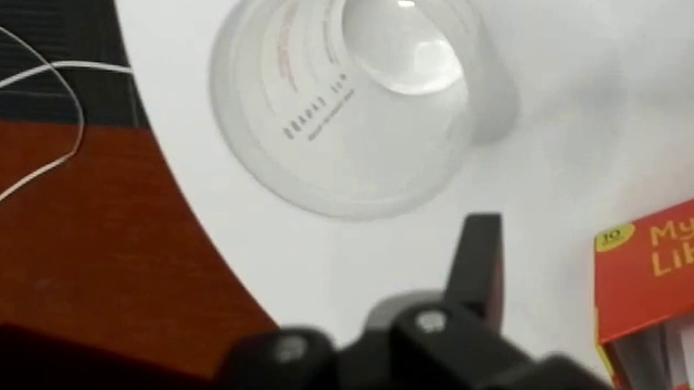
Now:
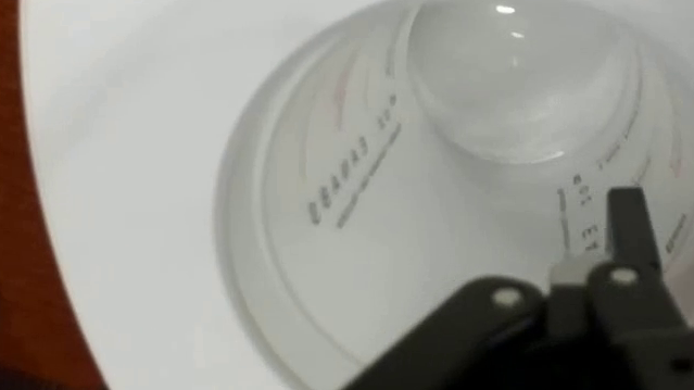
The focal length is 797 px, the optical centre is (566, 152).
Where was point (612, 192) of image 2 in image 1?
moved
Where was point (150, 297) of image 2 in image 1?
[280, 258]
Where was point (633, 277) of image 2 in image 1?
on the gripper
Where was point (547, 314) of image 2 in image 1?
on the gripper
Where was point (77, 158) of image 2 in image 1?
[207, 185]
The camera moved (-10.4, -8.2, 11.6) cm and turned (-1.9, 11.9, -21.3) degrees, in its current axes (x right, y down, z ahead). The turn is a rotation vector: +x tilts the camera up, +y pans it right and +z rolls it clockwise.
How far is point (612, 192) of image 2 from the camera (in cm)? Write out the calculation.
In image 1: it moved, so can't triangulate
Depth by eye ≈ 16.0 cm
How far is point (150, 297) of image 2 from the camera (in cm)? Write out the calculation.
In image 1: (280, 258)
Lens distortion: small
With the camera's turn undone = (280, 258) rotated by (1.9, -11.9, 21.3) degrees = (62, 86)
Shift in y = 86 − 297 = -211 px
Pixels from centre = 86 − 152 = -66 px
Depth = (focal length × move down − pixels from centre × move ahead) ÷ shift = (797 × (-8.2) − (-66) × 11.6) ÷ (-211) = (-6535.4 − (-765.6)) ÷ (-211) = -5769.8 ÷ (-211) = 27.3 cm
